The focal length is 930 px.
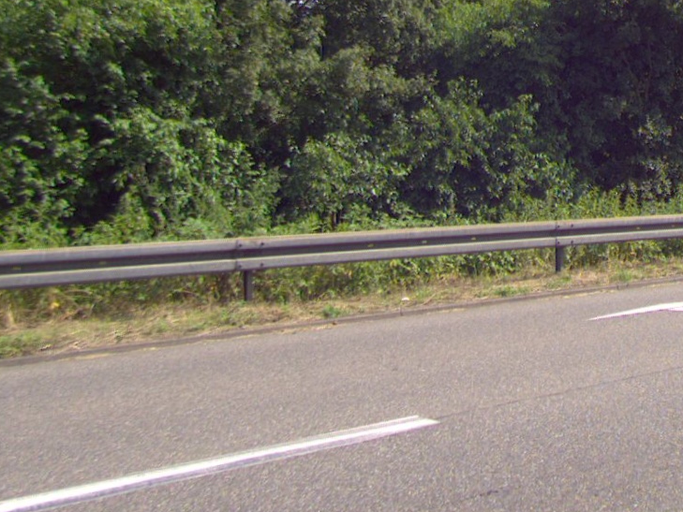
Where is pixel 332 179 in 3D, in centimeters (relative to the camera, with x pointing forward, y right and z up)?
(1463, -12, 114)

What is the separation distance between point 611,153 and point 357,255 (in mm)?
8672

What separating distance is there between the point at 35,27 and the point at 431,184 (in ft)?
18.6

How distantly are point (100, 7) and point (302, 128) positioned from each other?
3231 mm

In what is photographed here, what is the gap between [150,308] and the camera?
963 centimetres

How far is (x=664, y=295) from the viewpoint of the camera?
1009cm

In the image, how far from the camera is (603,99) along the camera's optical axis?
1575 centimetres

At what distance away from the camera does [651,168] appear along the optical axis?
53.1 ft

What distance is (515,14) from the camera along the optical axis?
15798 mm

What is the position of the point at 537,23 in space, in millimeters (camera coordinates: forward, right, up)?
(15621, 3367, 3861)

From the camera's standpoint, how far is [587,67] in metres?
15.7

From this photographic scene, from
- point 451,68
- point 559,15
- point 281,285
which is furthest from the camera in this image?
point 451,68

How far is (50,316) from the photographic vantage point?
9.63m

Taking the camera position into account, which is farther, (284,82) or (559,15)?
(559,15)

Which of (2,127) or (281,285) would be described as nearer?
(281,285)

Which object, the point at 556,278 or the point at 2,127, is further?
the point at 2,127

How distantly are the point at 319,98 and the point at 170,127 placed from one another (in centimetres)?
249

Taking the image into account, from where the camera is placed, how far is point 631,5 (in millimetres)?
15631

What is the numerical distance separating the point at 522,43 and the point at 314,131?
12.8 ft

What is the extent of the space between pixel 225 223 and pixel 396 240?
242 cm

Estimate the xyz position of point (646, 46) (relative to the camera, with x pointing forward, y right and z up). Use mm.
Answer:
(16271, 5593, 3684)

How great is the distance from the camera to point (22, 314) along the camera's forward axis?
30.5 feet

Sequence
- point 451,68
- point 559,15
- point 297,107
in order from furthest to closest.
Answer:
point 451,68 → point 559,15 → point 297,107
